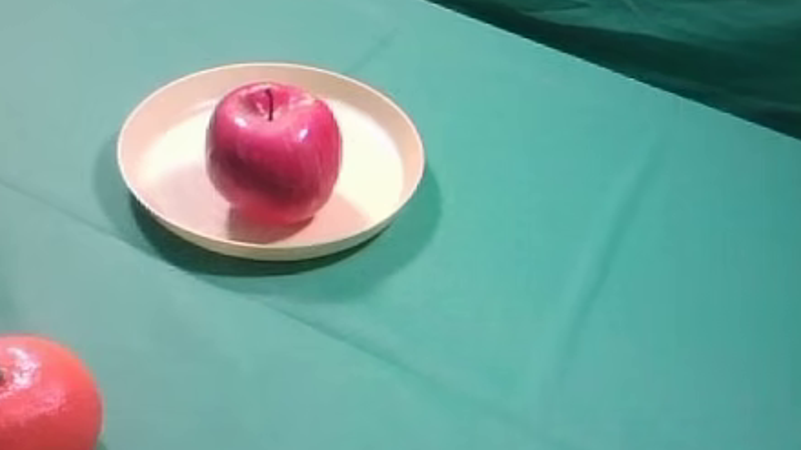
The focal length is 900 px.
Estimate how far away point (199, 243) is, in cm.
51.0
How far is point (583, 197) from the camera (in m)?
0.596
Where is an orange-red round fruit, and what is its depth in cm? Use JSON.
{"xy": [8, 418], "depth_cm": 36.9}
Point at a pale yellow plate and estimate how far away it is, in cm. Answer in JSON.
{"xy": [164, 153], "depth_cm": 56.2}
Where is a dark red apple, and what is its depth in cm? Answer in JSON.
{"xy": [273, 150], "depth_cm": 48.4}
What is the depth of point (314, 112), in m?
0.500
